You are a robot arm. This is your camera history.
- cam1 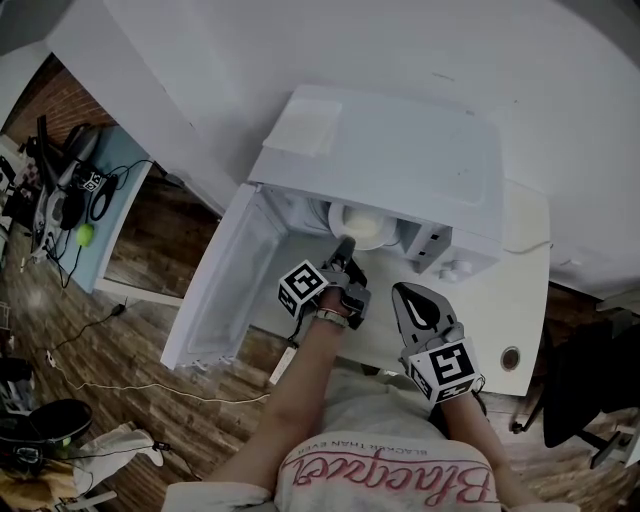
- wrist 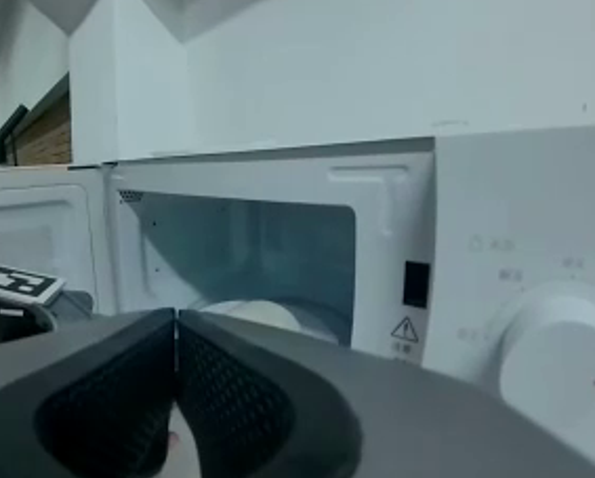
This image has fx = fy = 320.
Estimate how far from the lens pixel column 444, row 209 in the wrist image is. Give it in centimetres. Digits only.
12.4

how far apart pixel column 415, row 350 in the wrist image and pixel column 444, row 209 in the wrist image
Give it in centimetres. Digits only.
8.4

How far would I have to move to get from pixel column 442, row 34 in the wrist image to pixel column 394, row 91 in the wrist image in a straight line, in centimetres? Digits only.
10.8

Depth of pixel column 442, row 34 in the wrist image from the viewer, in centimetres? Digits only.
39.9

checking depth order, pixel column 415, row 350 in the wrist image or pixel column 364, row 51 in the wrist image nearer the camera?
pixel column 415, row 350 in the wrist image

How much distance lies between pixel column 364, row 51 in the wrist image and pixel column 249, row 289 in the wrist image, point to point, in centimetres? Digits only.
43.1

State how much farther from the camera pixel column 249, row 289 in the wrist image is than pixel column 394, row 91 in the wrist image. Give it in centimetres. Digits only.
8.3

